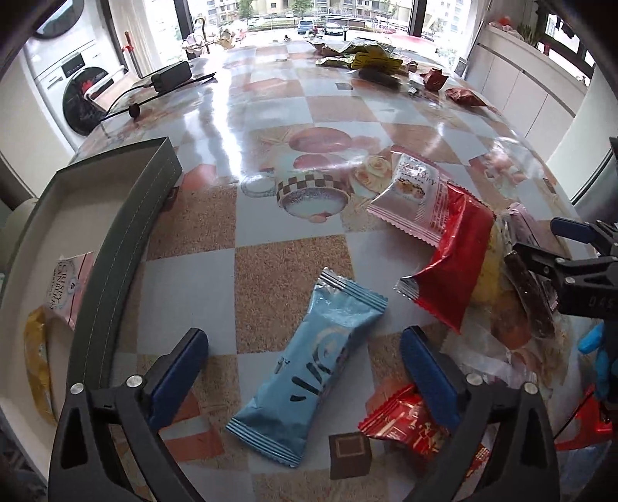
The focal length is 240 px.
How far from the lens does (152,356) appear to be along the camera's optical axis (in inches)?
4.21

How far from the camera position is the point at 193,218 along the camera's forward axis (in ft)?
0.480

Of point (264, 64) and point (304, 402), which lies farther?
point (264, 64)

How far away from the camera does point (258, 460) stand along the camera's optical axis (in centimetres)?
8.4

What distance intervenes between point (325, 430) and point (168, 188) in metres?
0.190

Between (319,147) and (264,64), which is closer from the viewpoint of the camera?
(319,147)

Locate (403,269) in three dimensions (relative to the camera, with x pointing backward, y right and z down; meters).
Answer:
(-0.128, 0.056, 0.004)

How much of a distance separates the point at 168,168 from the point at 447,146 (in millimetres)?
251

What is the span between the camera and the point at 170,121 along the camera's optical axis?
0.215 m

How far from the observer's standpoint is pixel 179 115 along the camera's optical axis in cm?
22.0

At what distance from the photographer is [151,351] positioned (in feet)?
0.355

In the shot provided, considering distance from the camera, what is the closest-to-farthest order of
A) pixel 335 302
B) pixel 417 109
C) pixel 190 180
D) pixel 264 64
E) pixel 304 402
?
1. pixel 304 402
2. pixel 335 302
3. pixel 190 180
4. pixel 417 109
5. pixel 264 64

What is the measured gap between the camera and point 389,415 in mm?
86

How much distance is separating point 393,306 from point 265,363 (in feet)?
0.235

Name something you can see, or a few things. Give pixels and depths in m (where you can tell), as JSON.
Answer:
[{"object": "pink packet", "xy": [70, 286]}, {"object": "small red packet", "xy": [406, 421], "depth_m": 0.079}, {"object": "dark green box", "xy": [128, 232], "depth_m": 0.118}, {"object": "yellow packet", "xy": [37, 367]}, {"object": "light blue snack bar", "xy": [305, 371], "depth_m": 0.092}]

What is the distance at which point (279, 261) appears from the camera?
0.132m

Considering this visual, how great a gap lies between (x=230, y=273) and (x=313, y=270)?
0.046 metres

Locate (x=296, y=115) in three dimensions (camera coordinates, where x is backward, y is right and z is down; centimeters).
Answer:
(-19.9, -0.7, -14.4)
